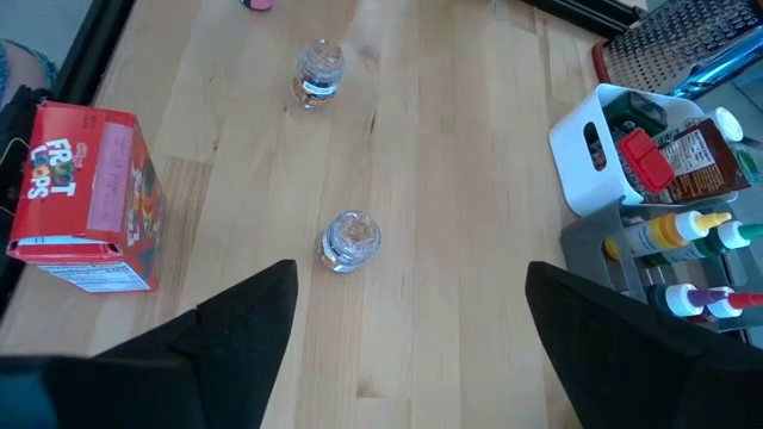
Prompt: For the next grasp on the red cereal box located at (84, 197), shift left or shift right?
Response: Left

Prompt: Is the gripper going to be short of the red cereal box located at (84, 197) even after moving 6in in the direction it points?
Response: No

